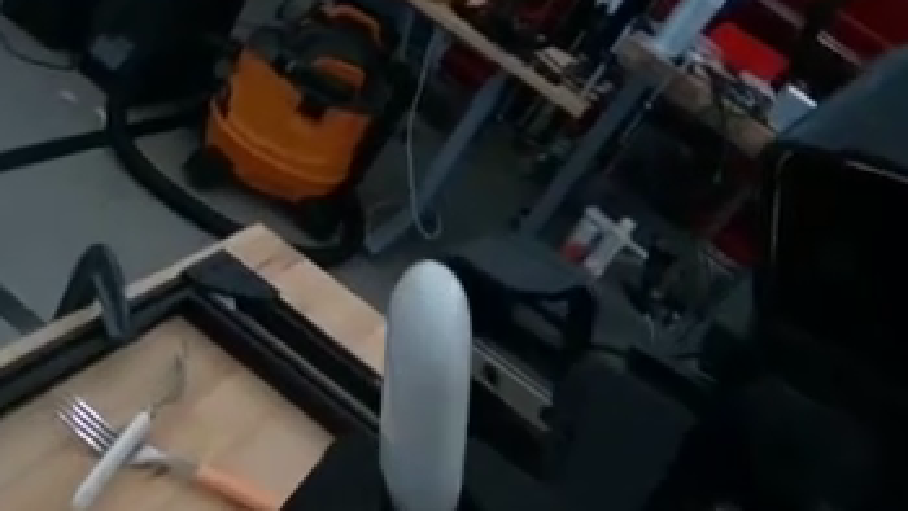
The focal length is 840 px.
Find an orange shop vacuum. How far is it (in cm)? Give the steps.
Position in the image: (310, 97)
Opposite edges: (276, 197), (343, 3)
Span in pixels = √((343 − 276)² + (197 − 3)²) = 205 px
Actual span ≈ 62.7 cm
Depth = focal length × actual span / span in pixels = 840 × 62.7 / 205 = 256.9 cm
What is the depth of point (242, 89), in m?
2.565
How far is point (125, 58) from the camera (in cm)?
275.2
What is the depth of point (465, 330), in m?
0.086
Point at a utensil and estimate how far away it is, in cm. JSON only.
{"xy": [79, 416], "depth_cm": 50.1}
